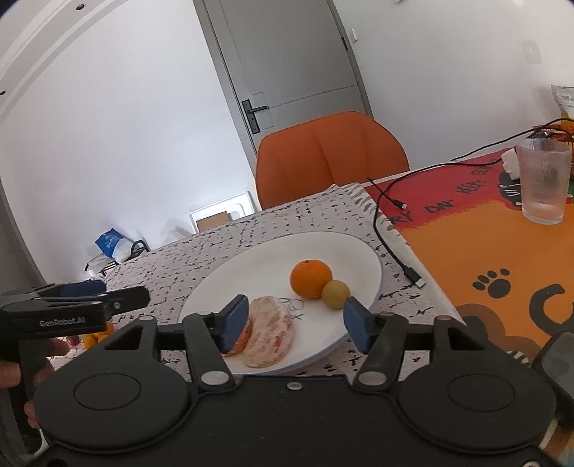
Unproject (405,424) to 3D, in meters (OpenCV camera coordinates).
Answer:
(0.022, 0.037, 0.040)

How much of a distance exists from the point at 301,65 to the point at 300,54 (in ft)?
0.27

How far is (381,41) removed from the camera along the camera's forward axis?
1018 mm

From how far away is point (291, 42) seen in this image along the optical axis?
4.589 feet

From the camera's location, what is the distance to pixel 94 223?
1.80 meters

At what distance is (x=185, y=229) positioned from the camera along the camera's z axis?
1.88 meters

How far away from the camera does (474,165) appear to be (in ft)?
1.55

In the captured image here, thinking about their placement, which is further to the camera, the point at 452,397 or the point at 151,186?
the point at 151,186

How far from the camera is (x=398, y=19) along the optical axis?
781mm

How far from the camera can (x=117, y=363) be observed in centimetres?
5.4

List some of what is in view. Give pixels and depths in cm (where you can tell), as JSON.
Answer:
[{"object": "orange chair", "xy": [330, 158], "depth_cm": 82.8}, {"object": "black cable", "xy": [412, 275]}, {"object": "colourful mat", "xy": [502, 244], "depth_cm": 24.2}, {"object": "white plate", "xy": [362, 252], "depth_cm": 26.0}, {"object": "small round greenish-brown fruit", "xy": [335, 293], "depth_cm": 23.5}, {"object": "ribbed glass", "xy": [544, 180]}]

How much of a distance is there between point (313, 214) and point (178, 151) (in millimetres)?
1542

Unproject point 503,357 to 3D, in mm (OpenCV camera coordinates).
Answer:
(58, 34, 52)

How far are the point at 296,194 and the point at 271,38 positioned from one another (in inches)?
51.39

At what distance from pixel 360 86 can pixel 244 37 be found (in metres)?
0.83

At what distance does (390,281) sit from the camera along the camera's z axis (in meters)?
0.25

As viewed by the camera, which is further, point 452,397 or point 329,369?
point 329,369
